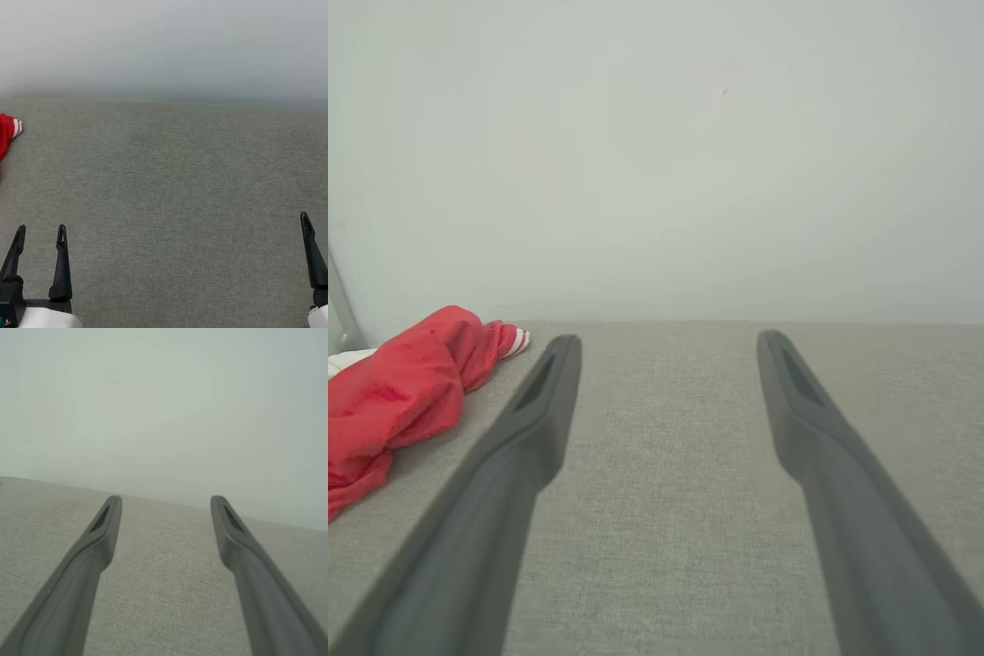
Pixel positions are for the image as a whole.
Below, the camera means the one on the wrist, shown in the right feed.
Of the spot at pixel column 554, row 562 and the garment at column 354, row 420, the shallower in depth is the spot at pixel column 554, row 562.
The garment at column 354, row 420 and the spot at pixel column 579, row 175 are 448 millimetres apart.
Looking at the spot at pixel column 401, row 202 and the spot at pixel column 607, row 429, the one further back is the spot at pixel column 401, row 202.
